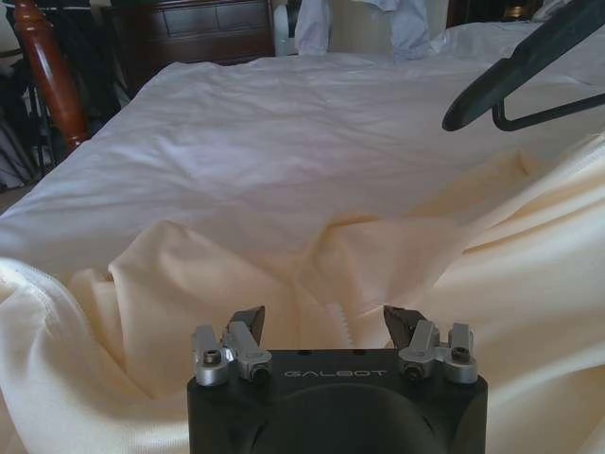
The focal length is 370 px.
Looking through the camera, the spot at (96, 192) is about 482 mm away.
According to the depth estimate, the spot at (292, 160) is 533 mm from the camera.
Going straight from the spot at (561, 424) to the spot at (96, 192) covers 524 mm.
